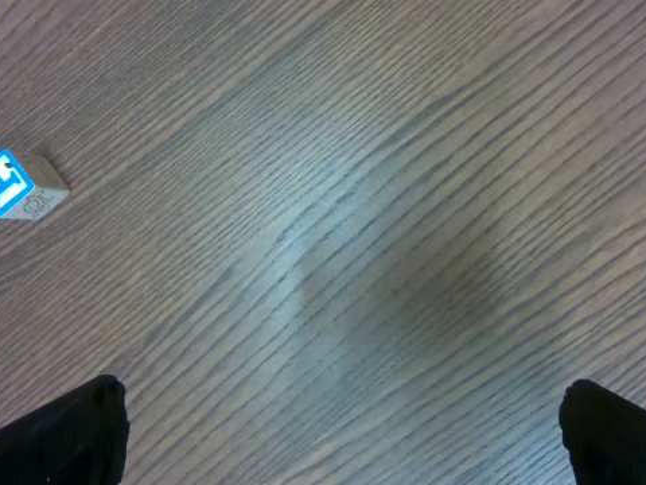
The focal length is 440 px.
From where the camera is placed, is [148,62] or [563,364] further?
[148,62]

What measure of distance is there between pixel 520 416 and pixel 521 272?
88 mm

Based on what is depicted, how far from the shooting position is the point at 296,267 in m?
0.27

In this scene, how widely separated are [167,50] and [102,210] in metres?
0.11

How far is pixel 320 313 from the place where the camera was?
27.1 cm

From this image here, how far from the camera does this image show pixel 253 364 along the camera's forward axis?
0.28m

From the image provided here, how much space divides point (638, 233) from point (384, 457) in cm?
20.6

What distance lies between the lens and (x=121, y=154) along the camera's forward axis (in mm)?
285

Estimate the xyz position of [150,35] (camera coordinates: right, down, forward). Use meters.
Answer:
(-0.108, -0.130, 0.281)

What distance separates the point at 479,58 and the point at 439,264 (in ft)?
0.41

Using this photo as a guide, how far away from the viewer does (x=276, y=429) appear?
0.28 m

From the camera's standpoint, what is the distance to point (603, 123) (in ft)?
0.81

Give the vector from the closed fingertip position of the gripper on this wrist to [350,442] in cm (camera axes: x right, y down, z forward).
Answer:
(1.1, 9.0, 17.7)

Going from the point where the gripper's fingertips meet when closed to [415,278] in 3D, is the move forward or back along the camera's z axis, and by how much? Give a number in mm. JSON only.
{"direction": "forward", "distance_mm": 169}

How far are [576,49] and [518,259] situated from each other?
0.13 m

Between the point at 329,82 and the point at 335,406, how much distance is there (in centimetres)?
20.0

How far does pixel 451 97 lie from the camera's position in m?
0.26

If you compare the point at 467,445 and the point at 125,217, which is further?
the point at 125,217

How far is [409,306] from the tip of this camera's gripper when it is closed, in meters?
0.18

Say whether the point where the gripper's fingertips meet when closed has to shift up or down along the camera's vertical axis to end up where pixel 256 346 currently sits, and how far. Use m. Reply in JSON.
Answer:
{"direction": "down", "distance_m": 0.031}

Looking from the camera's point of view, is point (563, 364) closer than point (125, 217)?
Yes

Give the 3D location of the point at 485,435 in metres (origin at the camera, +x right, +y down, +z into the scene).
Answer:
(0.100, 0.119, 0.261)

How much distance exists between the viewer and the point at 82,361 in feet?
0.96

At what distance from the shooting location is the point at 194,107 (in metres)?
0.28

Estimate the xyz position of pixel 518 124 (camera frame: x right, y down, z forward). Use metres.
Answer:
(0.118, -0.071, 0.253)
